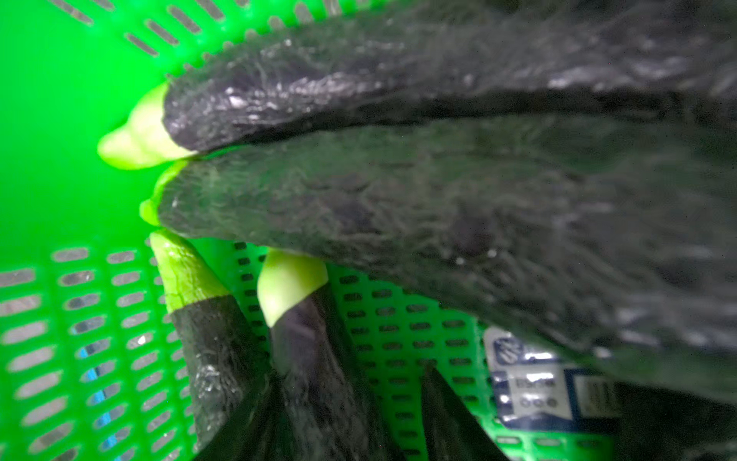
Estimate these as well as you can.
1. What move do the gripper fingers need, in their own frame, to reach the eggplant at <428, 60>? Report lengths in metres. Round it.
right: 0.01 / up: 0.09 / back: 0.00
